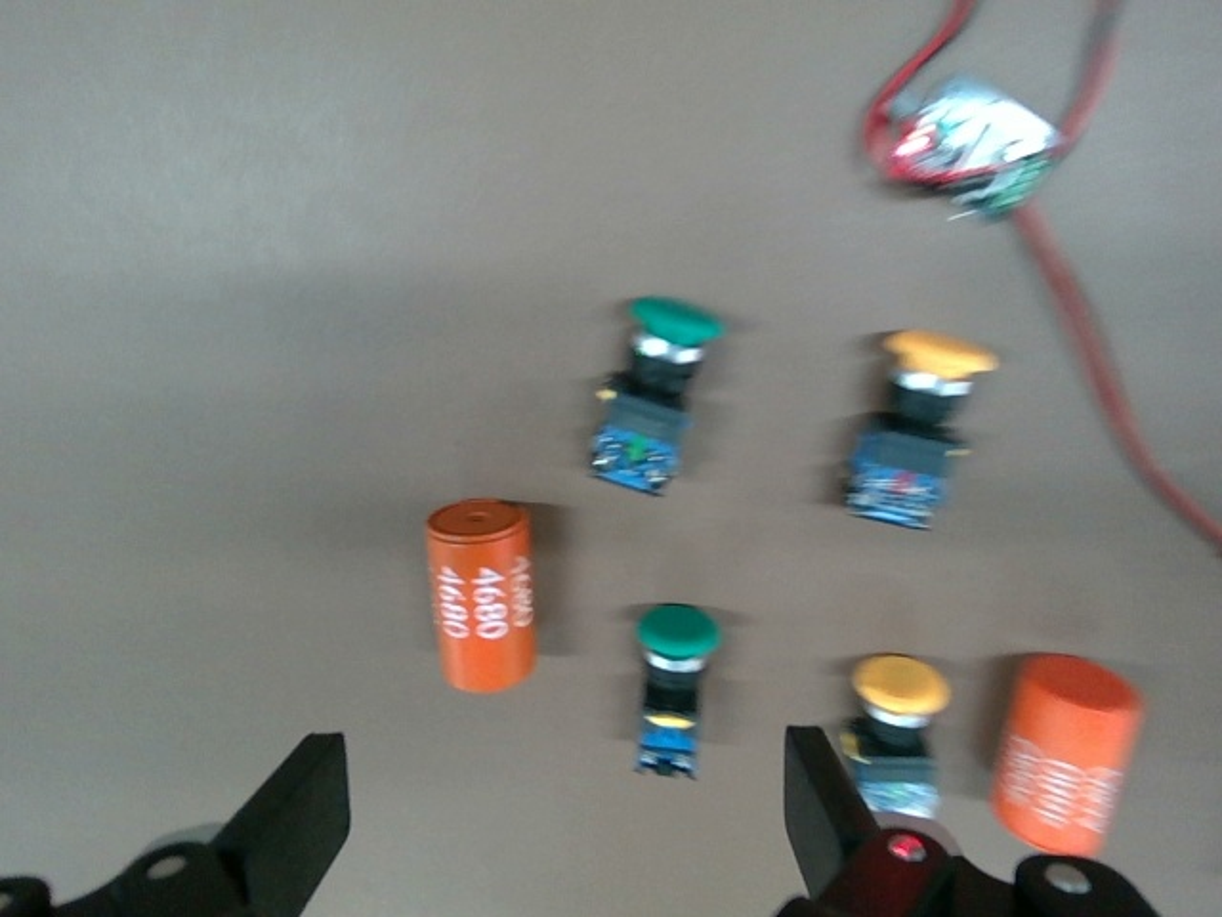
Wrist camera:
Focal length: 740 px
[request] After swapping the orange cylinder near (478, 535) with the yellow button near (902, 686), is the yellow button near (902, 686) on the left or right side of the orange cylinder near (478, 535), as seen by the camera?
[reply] Left.
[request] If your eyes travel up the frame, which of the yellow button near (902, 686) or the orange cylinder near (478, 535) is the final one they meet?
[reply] The orange cylinder.
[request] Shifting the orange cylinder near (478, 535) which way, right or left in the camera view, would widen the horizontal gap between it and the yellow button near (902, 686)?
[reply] Left.
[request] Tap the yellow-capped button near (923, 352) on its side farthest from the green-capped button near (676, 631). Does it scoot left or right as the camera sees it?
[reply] Left.
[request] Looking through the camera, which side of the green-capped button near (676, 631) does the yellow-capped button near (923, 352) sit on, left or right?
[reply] Right.
